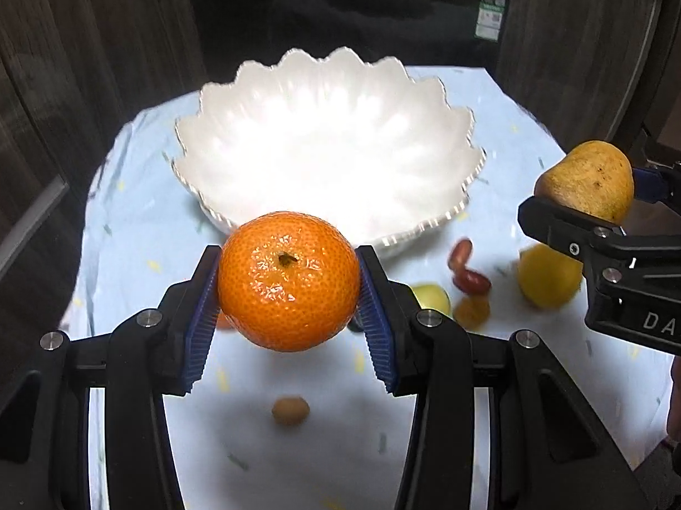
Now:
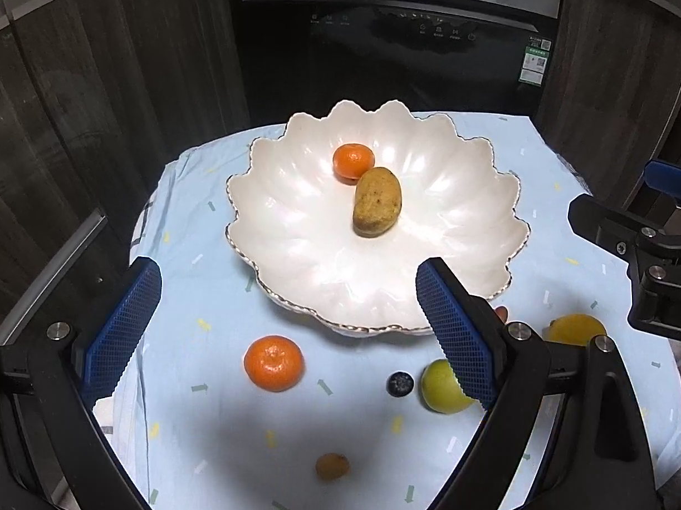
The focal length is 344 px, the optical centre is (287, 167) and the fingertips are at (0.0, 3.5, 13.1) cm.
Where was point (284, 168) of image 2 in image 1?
[234, 111]
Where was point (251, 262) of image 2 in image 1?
[200, 198]
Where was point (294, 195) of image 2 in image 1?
[245, 136]
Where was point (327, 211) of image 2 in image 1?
[279, 150]
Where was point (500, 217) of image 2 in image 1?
[455, 148]
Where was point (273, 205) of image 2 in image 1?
[223, 146]
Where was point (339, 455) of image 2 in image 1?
[297, 398]
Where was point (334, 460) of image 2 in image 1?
[292, 403]
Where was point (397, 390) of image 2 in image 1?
[356, 323]
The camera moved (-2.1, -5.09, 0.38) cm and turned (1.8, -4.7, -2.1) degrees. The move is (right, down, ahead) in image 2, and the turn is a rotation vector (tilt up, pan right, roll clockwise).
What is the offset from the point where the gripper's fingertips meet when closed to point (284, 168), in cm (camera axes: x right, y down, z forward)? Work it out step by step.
Same point in image 1: (234, 111)
Lens distortion: small
With the camera's turn undone = (234, 111) rotated by (-1.8, 4.7, 2.1) degrees = (265, 121)
Parallax in y = 121 - 168 = -47 px
Pixels from centre = 121 - 167 = -46 px
Depth = (focal length * move down - pixels from centre * move ahead) / parallax = (344 * (-5.09) - (-46) * 0.38) / (-47) = (-1750.96 - (-17.48)) / (-47) = -1733.48 / (-47) = 36.9 cm
Right of the camera = (x - centre x) * depth / focal length = (284 - 287) * 36.9 / 344 = -0.3 cm
Down from the camera = (y - centre y) * depth / focal length = (168 - 167) * 36.9 / 344 = 0.1 cm
Offset = (right, down, depth) - fingertips = (-0.3, 0.1, 36.9) - (0.0, 3.5, 13.1) = (-0.3, -3.4, 23.8) cm
If I closed now, would that point be between the fingertips? no
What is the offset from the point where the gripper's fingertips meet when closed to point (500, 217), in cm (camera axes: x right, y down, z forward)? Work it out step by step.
Same point in image 1: (455, 148)
Lens distortion: too large to triangulate
Depth ≈ 28.3 cm
Right of the camera ≈ 20.6 cm
Down from the camera ≈ 4.8 cm
Offset = (right, down, depth) - fingertips = (20.6, 4.8, 28.3) - (0.0, 3.5, 13.1) = (20.6, 1.3, 15.2) cm
If I closed now, would that point be between the fingertips? no
